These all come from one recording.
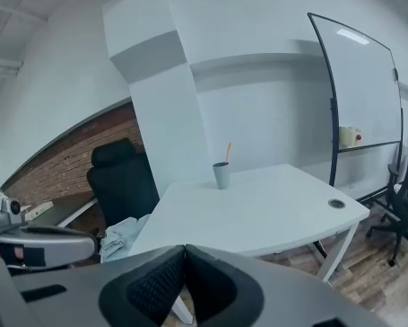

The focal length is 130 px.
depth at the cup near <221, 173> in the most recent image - 62.1 cm.
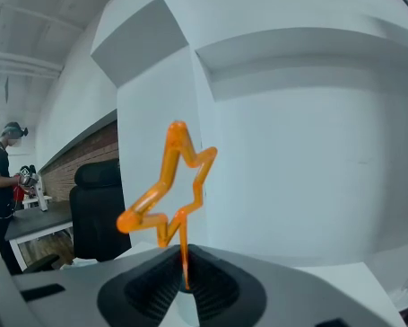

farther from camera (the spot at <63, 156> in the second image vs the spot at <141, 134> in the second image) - The spot at <63, 156> in the second image.
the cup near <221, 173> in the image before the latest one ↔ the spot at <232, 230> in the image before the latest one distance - 29.3 cm.
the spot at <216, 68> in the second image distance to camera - 53.7 cm.
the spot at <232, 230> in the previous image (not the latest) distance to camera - 36.8 cm.
